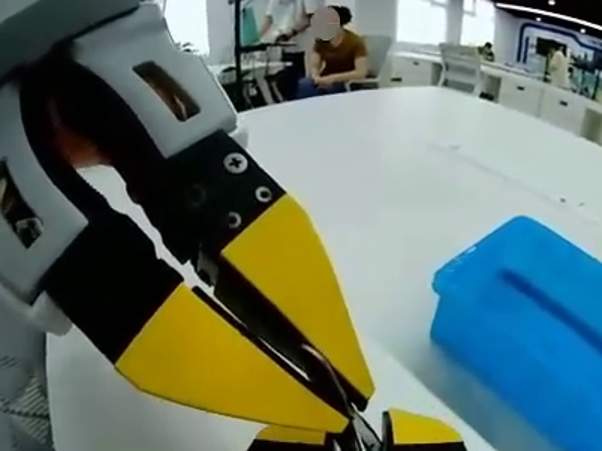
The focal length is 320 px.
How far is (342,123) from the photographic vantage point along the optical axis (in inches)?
23.72

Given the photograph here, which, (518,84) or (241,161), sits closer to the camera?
(241,161)

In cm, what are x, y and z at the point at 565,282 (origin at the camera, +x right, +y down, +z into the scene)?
(19.7, 4.0, 17.4)

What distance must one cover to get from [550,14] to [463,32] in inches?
68.98

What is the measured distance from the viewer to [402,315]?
0.206 metres

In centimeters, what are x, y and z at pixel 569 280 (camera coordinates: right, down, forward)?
(19.9, 3.8, 17.1)

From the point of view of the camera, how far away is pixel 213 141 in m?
0.070

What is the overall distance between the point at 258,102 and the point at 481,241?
7.769 ft

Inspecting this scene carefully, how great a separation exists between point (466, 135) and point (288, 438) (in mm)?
605

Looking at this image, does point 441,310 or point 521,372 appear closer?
point 521,372

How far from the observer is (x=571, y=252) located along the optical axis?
0.169 metres

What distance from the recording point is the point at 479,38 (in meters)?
4.371

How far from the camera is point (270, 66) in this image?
2.118 metres

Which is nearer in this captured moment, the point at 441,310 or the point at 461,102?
the point at 441,310

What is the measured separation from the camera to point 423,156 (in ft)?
1.455

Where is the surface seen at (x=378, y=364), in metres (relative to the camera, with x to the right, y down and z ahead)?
(0.045, 0.086, 0.176)

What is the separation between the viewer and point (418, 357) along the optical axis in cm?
17.6

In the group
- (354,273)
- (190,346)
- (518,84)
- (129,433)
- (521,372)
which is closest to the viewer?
(190,346)

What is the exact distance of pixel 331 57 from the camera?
200.1 centimetres

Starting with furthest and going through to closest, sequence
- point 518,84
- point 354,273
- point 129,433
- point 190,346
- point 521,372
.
point 518,84 > point 354,273 > point 129,433 > point 521,372 > point 190,346

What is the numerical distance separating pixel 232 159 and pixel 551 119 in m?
2.713

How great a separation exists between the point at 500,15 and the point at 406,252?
639.3 centimetres

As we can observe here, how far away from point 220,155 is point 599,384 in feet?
0.832
